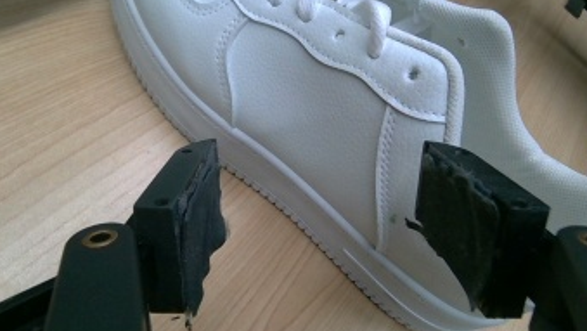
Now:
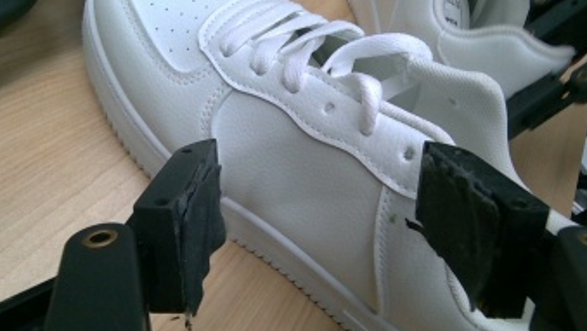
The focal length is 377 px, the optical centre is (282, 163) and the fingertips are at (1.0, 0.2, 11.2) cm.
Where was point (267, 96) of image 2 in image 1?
[281, 25]
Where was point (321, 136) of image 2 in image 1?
[330, 61]
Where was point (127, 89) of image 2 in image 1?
[148, 21]
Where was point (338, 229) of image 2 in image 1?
[341, 156]
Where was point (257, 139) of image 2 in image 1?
[268, 67]
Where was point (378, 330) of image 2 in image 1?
[376, 267]
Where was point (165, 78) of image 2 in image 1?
[184, 9]
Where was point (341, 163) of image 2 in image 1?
[348, 87]
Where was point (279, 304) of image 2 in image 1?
[281, 242]
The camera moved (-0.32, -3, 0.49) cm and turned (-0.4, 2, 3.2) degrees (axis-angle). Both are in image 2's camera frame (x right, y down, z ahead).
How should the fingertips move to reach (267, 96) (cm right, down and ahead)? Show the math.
In image 1: (281, 25)
Lens distortion: small
With the camera's turn undone = (281, 25) rotated by (0.4, -2, -3.2) degrees = (260, 23)
Shift in y = 23 - 96 = -73 px
Pixels from centre = 23 - 163 = -140 px
Depth = (focal length * move down - pixels from centre * move ahead) / shift = (377 * (-3) - (-140) * 0.49) / (-73) = (-1131 - (-68.6)) / (-73) = -1062.4 / (-73) = 14.6 cm
Right of the camera = (x - centre x) * depth / focal length = (267 - 282) * 14.6 / 377 = -0.6 cm
Down from the camera = (y - centre y) * depth / focal length = (96 - 163) * 14.6 / 377 = -2.6 cm
Offset = (right, down, depth) - fingertips = (-0.6, -2.6, 14.6) - (1.0, 0.2, 11.2) = (-1.6, -2.8, 3.4) cm
Between the fingers? no
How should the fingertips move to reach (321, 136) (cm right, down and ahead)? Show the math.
In image 1: (330, 61)
Lens distortion: small
With the camera's turn undone = (330, 61) rotated by (0.4, -2, -3.2) degrees = (311, 56)
Shift in y = 56 - 136 = -80 px
Pixels from centre = 56 - 163 = -107 px
Depth = (focal length * move down - pixels from centre * move ahead) / shift = (377 * (-3) - (-107) * 0.49) / (-80) = (-1131 - (-52.43)) / (-80) = -1078.57 / (-80) = 13.5 cm
Right of the camera = (x - centre x) * depth / focal length = (321 - 282) * 13.5 / 377 = 1.4 cm
Down from the camera = (y - centre y) * depth / focal length = (136 - 163) * 13.5 / 377 = -1.0 cm
Offset = (right, down, depth) - fingertips = (1.4, -1.0, 13.5) - (1.0, 0.2, 11.2) = (0.4, -1.2, 2.3) cm
Between the fingers? no
